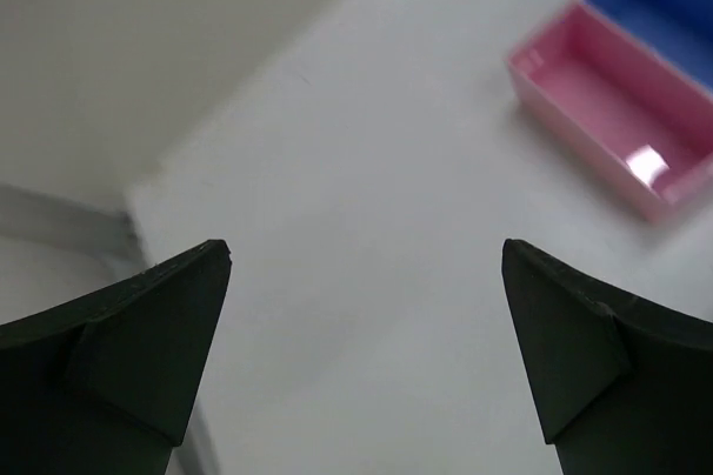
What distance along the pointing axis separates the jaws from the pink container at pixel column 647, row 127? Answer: 0.216 metres.
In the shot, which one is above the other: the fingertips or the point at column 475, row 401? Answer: The fingertips.
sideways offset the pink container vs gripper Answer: 0.239 metres to the right.
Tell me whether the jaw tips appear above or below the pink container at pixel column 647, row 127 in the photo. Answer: Below.
